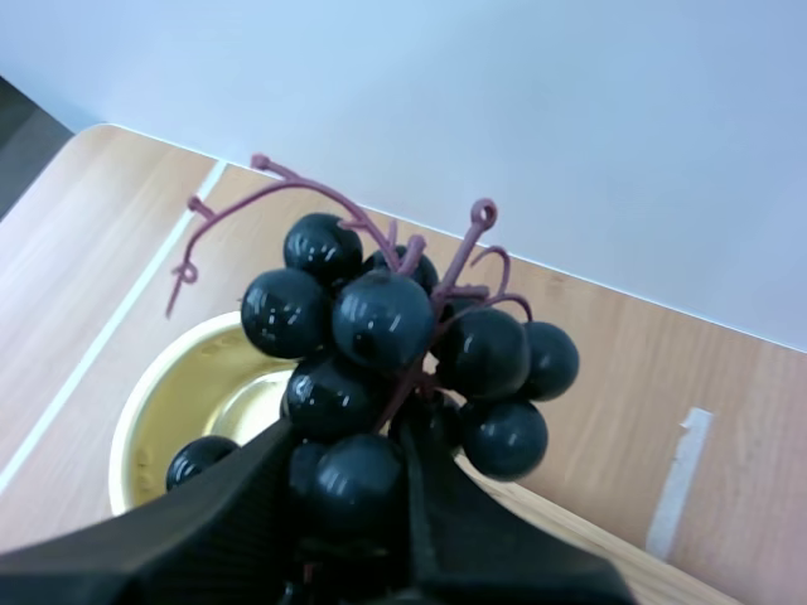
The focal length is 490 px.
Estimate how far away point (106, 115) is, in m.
0.529
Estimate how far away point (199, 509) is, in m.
0.070
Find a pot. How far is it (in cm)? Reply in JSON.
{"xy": [191, 403], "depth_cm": 33.8}
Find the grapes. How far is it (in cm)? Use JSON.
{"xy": [392, 359], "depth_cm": 10.5}
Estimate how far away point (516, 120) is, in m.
0.234
